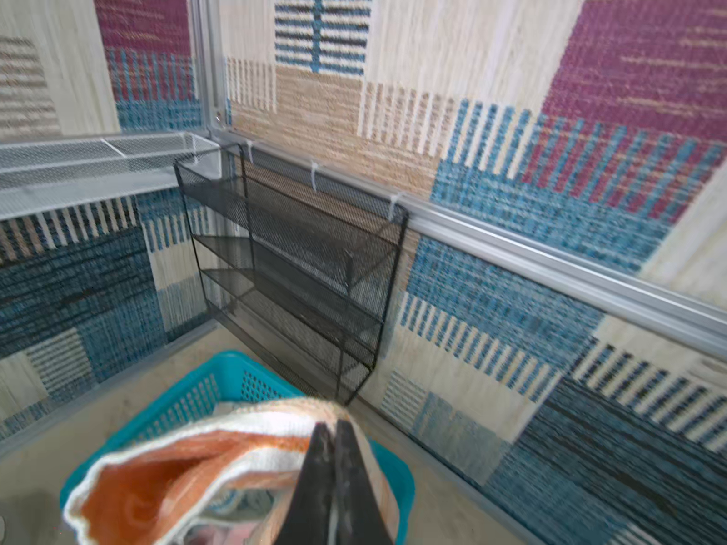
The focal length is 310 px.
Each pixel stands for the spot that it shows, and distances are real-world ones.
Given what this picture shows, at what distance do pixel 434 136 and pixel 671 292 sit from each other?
0.862 feet

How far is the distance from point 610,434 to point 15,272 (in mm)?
815

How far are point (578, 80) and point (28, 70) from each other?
60.5 cm

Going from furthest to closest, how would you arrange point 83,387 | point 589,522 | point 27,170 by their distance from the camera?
point 83,387
point 589,522
point 27,170

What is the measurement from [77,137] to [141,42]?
0.161 m

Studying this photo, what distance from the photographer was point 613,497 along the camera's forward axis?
42.6 centimetres

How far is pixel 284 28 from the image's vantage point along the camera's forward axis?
41.4cm

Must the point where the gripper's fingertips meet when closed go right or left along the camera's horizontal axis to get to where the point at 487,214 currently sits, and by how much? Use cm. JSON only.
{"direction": "right", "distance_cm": 15.2}

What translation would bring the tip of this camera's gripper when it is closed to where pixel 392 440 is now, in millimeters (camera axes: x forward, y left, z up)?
(459, -58, -227)

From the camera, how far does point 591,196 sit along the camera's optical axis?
1.035ft

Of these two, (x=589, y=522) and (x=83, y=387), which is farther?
(x=83, y=387)

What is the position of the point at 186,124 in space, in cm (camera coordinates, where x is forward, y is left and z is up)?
(51.7, 31.9, 24.9)

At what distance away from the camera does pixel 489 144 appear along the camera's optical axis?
34.1 centimetres

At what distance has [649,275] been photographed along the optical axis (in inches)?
12.53

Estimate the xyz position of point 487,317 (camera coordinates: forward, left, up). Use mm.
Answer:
(429, -161, -56)

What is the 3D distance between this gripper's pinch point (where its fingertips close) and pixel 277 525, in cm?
6.0

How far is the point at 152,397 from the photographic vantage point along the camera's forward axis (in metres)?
0.517

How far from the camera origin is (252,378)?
490 millimetres

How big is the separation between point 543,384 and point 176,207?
0.661 metres

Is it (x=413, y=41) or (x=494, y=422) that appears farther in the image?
(x=494, y=422)

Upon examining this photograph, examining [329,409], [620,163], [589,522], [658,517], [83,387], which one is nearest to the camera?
[329,409]

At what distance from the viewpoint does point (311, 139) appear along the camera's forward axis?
0.459 meters

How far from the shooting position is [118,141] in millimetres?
419

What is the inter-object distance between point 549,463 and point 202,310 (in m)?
0.721

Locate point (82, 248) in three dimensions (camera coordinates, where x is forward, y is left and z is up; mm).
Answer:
(452, 459, 37)

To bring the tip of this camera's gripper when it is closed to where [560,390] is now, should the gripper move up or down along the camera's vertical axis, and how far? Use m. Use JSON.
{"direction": "down", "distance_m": 0.088}

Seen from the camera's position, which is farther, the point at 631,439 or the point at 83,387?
the point at 83,387
